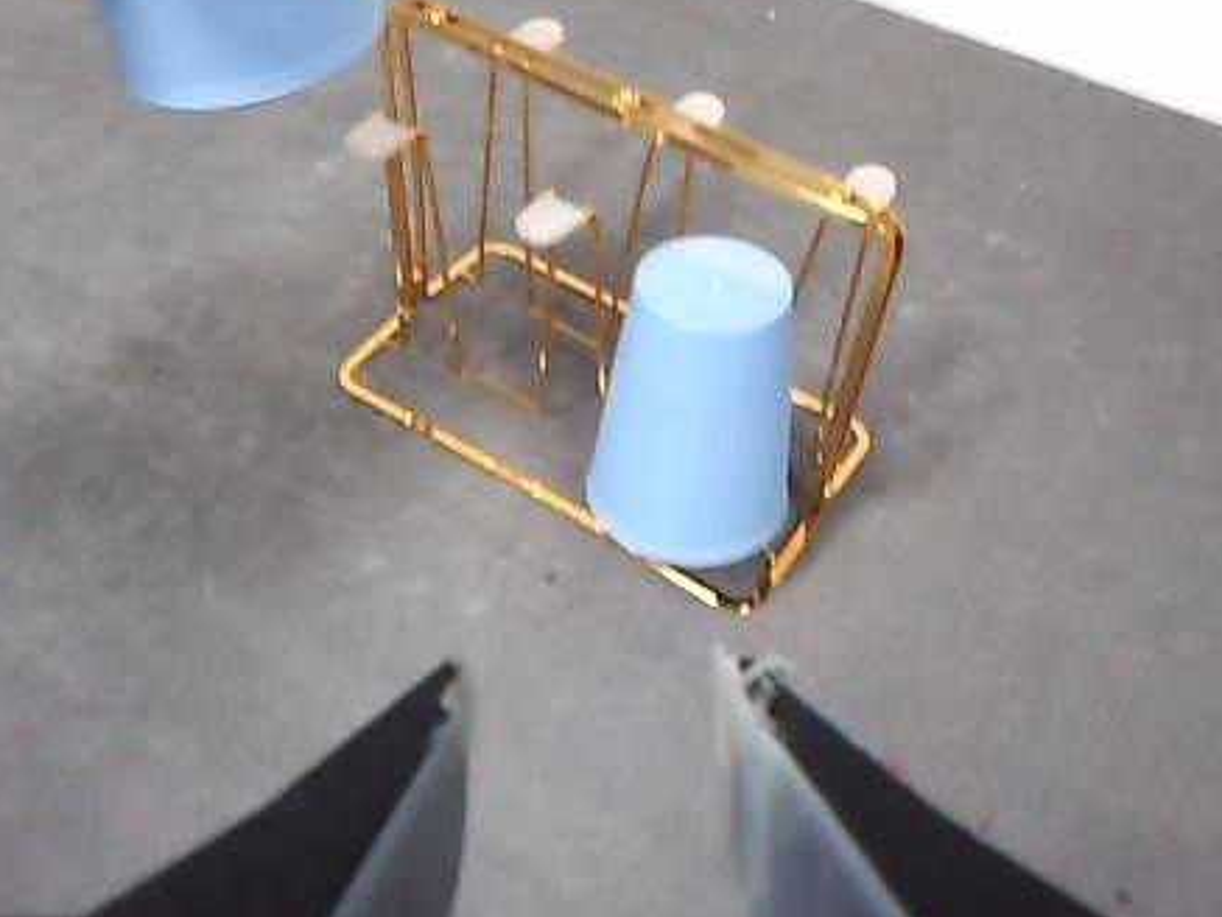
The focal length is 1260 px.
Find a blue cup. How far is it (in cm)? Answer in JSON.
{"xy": [686, 487], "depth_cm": 46.4}
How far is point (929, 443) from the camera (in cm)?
59.4
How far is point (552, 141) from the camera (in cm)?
72.2
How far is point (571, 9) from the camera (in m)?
0.810
